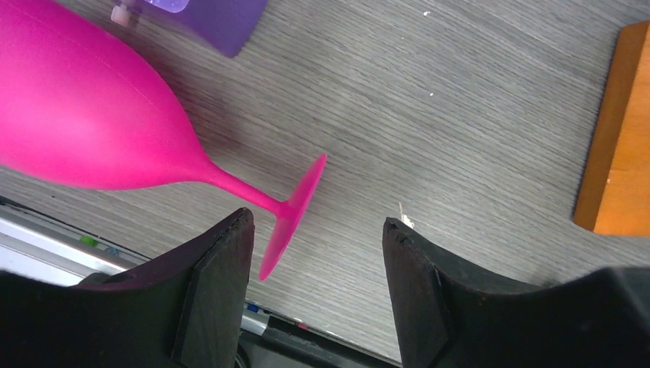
1. How much reach is still needed along the approach axis to get level with the wooden block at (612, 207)? Measure in cm. Say it as you would aloud.
three centimetres
2. Where is the wooden block left-right relative to the gripper fingers, and how far? Measure in cm. Say it as you would aloud.
eighteen centimetres right
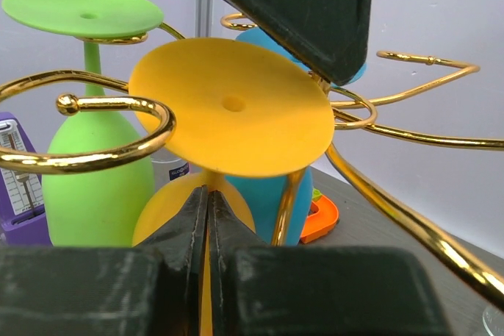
3. How much reach is still needed along the approach axis to get level with the purple metronome? Measure in cm. Say it as you would aloud.
fifteen centimetres
4. Where is the purple metronome left-right relative to the gripper fingers, and how far? Measure in cm. Say it as you would aloud.
twenty-six centimetres left
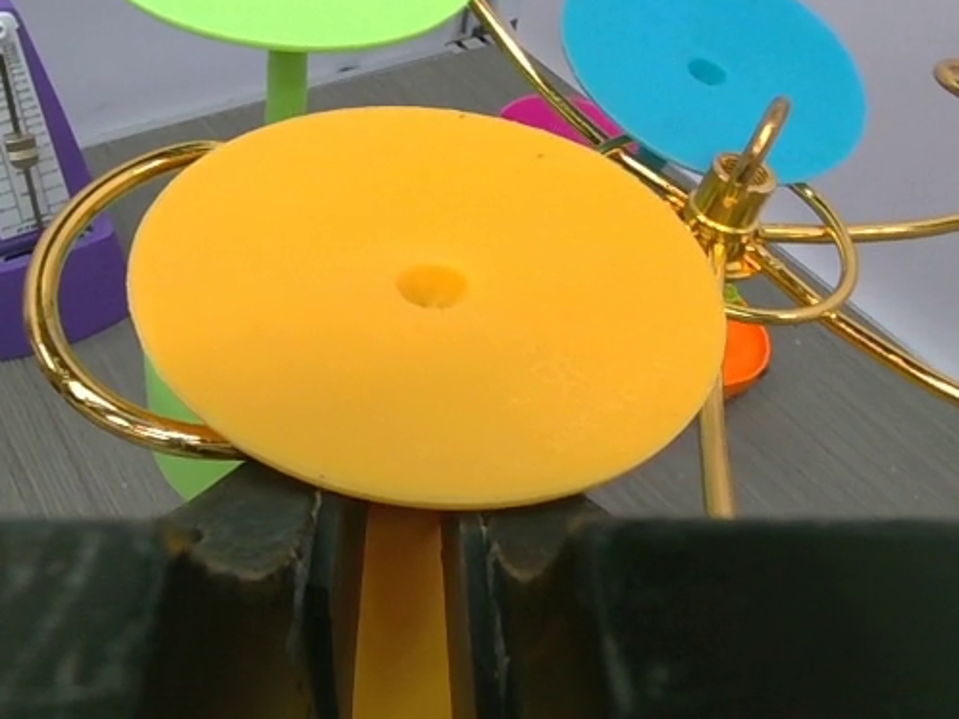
5. How much reach is still needed along the approach axis to get level with the purple metronome? Measure in cm. Say it as you would aloud.
twenty-five centimetres
6. Where is the purple metronome left-right relative to the gripper fingers, and how far? Measure in cm. Say it as you would aloud.
twenty-one centimetres left
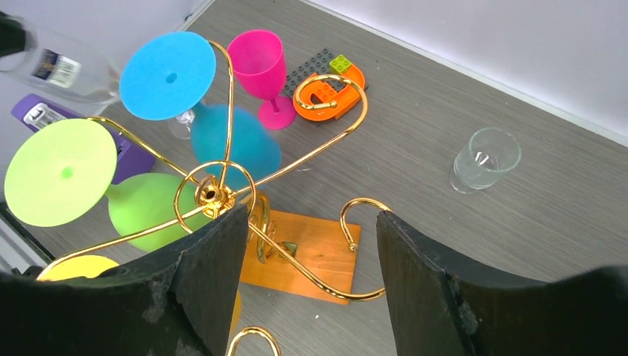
7. How much reach is still needed along the approach axis to get level with the wooden block? Measure in cm. Say it as you would aloud.
fourteen centimetres
